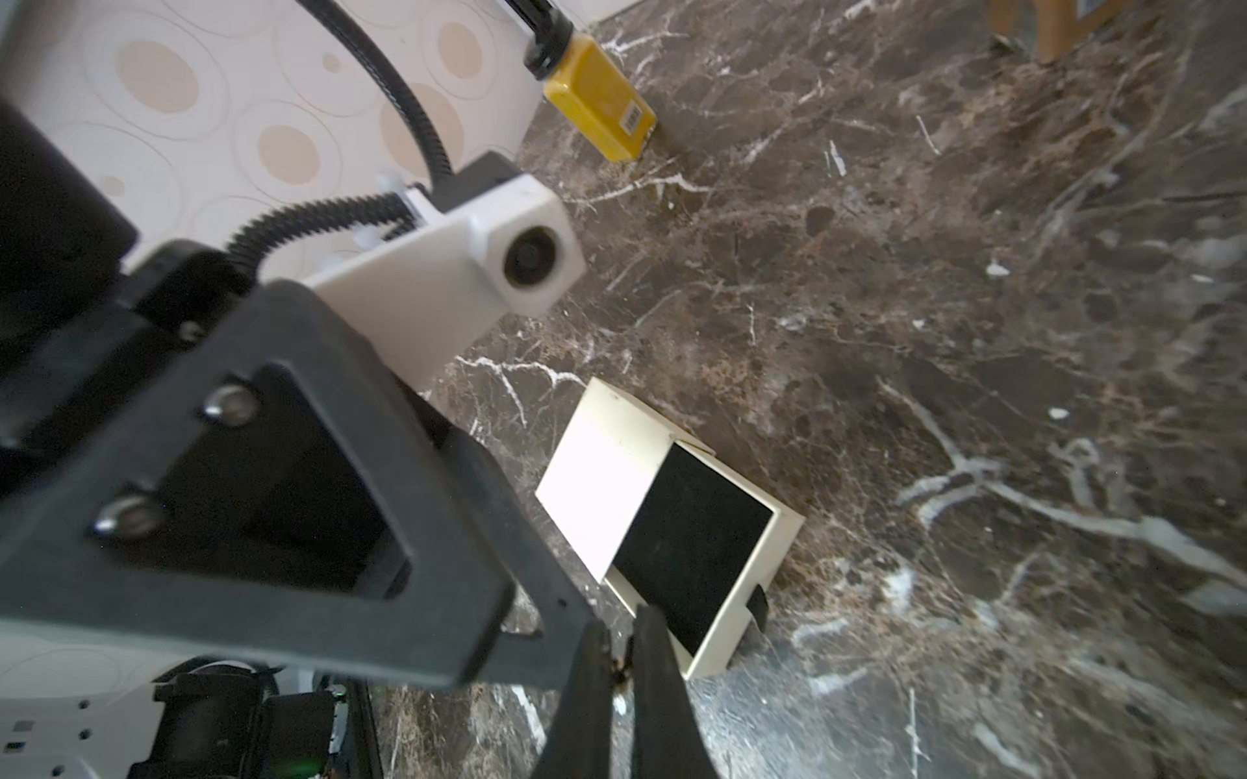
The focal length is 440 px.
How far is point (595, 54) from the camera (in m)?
0.322
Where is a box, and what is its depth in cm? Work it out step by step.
Position in the image: (673, 528)
Endpoints: (610, 588), (712, 451)
Span in the image = √((712 − 610)² + (588 − 451)²) = 171 px
Physical span ≈ 8.6 cm
Distance from the camera = focal length × physical span ÷ span in the image = 440 × 8.6 ÷ 171 = 22.1 cm
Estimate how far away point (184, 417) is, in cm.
7.8
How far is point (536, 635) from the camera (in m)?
0.108
